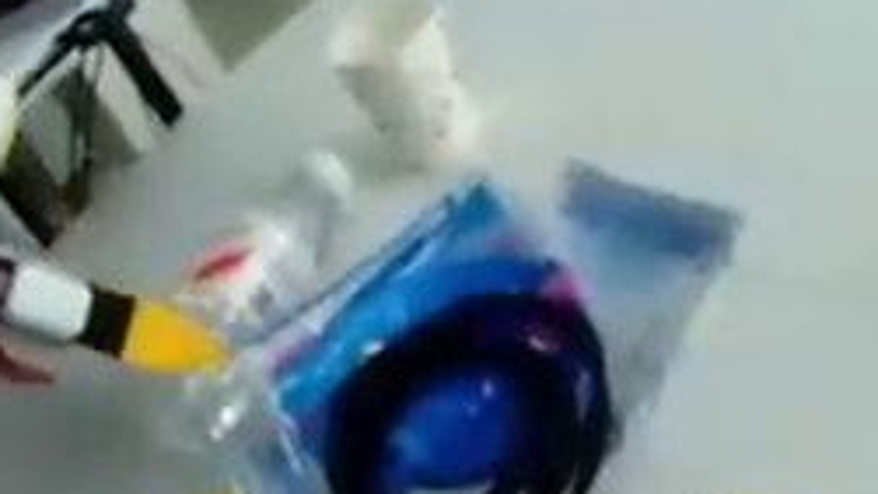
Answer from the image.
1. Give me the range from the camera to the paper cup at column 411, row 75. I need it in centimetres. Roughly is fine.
39
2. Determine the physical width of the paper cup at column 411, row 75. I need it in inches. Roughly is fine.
2
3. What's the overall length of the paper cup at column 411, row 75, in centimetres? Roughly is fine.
10
